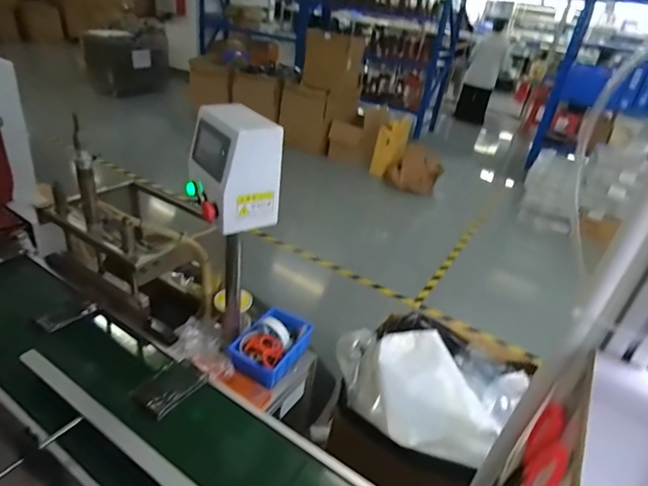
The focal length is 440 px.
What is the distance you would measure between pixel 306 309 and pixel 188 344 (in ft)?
5.814

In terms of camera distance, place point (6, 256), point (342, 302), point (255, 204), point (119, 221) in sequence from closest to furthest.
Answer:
point (255, 204)
point (119, 221)
point (6, 256)
point (342, 302)

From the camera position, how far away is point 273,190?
2.722 feet

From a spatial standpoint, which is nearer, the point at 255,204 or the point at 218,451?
the point at 255,204

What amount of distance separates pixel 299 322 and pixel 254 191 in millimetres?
455

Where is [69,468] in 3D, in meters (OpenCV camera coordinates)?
(-0.407, 0.359, 0.686)

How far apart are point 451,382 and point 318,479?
487 mm

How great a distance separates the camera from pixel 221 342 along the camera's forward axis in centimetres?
107.2

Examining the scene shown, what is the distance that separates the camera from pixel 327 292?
2.730 m

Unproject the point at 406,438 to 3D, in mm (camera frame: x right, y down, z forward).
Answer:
(199, 475, 1073)

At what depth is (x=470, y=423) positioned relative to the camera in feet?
3.527

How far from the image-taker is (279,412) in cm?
102.3

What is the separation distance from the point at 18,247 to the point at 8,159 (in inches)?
13.98

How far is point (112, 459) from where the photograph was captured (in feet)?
2.578

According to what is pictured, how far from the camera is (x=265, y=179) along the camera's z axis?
808 mm

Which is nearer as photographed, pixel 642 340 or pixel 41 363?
pixel 642 340

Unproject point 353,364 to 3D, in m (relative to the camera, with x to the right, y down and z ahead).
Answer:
(0.080, 0.342, 1.235)

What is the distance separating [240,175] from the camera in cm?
78.1

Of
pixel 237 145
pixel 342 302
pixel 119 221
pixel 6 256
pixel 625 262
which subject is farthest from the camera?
pixel 342 302

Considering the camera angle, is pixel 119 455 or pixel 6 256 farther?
pixel 6 256

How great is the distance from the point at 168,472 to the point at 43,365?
1.015 feet

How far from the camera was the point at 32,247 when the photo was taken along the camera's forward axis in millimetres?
1171

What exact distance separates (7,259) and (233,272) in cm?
65.7
